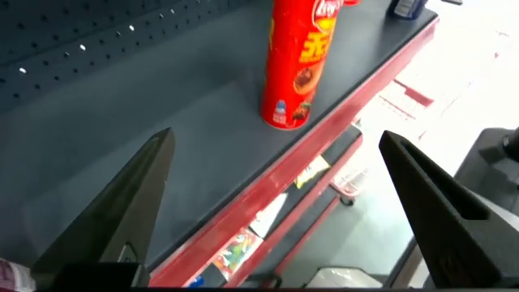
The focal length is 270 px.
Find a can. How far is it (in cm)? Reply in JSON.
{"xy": [303, 20], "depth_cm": 24.0}
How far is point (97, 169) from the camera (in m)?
0.301
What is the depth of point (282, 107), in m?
0.326
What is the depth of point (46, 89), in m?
0.362
